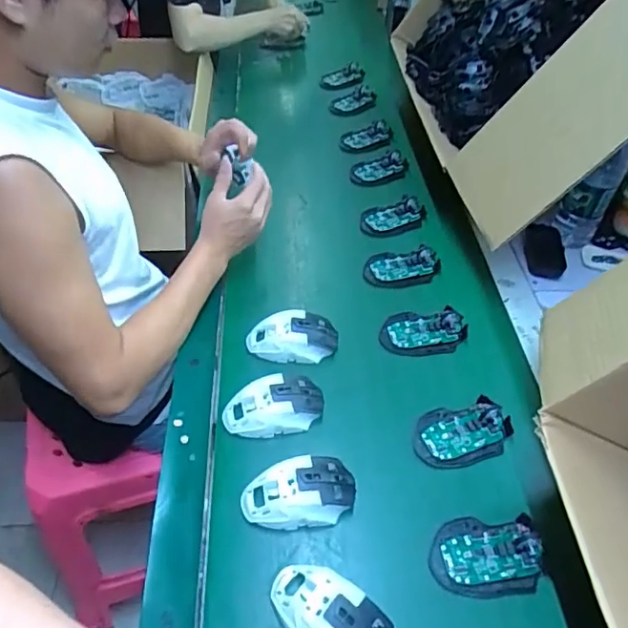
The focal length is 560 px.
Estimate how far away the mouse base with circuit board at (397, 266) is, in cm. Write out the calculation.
Edge pixels: (363, 276), (440, 261)
Physical span ≈ 11.7 cm
Span in the image = √((440 − 363)² + (276 − 261)²) = 78 px
Depth = focal length × physical span / span in the image = 560 × 11.7 / 78 = 84.0 cm
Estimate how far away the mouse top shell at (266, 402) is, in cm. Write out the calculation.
Edge pixels: (221, 415), (323, 396)
Physical span ≈ 11.9 cm
Span in the image = √((323 − 221)² + (415 − 396)²) = 104 px
Depth = focal length × physical span / span in the image = 560 × 11.9 / 104 = 64.1 cm
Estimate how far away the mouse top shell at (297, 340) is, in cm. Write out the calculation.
Edge pixels: (246, 336), (338, 339)
Physical span ≈ 11.8 cm
Span in the image = √((338 − 246)² + (339 − 336)²) = 92 px
Depth = focal length × physical span / span in the image = 560 × 11.8 / 92 = 71.8 cm
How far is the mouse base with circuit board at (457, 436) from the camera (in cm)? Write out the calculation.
Edge pixels: (414, 449), (510, 419)
Physical span ≈ 11.5 cm
Span in the image = √((510 − 414)² + (449 − 419)²) = 101 px
Depth = focal length × physical span / span in the image = 560 × 11.5 / 101 = 63.8 cm
